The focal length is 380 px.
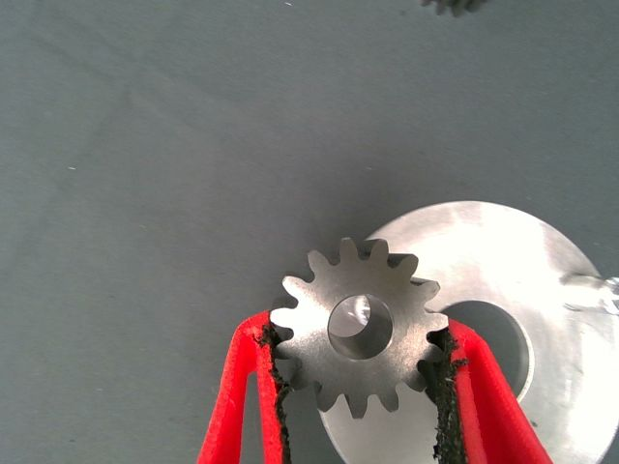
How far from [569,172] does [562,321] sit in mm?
68

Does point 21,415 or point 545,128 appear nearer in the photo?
point 21,415

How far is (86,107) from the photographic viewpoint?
0.536 ft

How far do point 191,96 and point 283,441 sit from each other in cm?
14.9

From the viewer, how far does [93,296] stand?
0.515 ft

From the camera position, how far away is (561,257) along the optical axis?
15.7 cm

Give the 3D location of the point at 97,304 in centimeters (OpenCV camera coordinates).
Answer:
(-9.2, 2.9, 15.7)

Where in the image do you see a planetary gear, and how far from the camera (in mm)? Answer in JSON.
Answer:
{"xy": [319, 330], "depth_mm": 85}

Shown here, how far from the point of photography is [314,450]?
15.6 cm

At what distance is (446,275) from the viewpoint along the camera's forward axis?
156 mm

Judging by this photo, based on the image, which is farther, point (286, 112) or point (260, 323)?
point (286, 112)

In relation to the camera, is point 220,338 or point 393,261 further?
point 220,338

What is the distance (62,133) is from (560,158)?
224mm

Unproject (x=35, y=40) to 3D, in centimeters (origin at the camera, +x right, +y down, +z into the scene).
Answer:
(-12.5, -8.7, 16.5)

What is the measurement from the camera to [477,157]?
6.71 inches

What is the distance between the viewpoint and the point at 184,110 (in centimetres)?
16.5

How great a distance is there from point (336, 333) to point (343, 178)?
0.088 m

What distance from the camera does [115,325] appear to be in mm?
156
